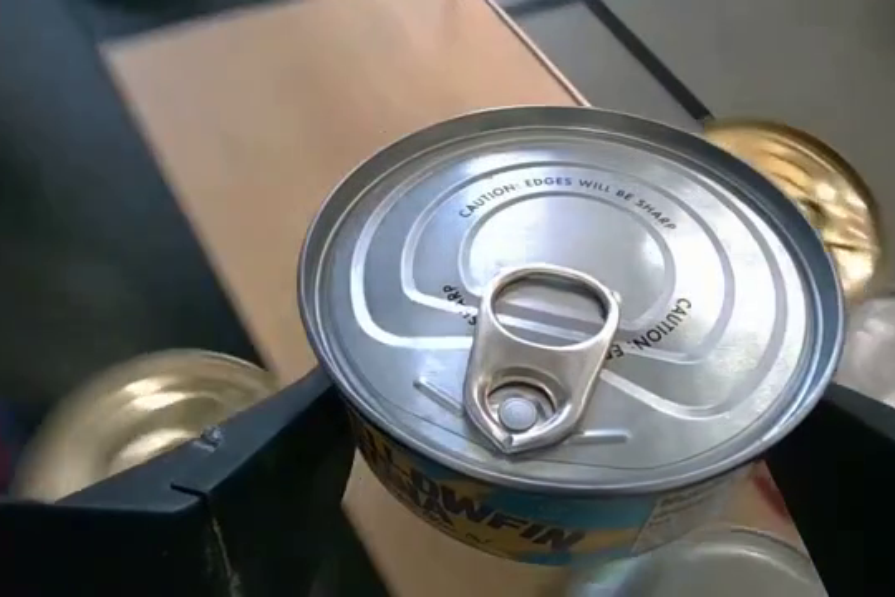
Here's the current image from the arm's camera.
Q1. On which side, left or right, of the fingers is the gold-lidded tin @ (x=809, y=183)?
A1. Right for the gold-lidded tin @ (x=809, y=183).

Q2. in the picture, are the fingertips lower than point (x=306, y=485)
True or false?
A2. False.

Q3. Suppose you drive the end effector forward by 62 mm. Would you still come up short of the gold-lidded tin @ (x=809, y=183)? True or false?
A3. True.

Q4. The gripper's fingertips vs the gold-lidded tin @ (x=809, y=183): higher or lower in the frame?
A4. In the frame, the gripper's fingertips appear lower than the gold-lidded tin @ (x=809, y=183).

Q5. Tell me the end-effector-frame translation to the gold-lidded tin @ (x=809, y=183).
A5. It's 107 mm to the right, 24 mm up and 122 mm forward in the gripper's frame.

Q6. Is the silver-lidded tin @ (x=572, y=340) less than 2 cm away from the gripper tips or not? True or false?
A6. False.

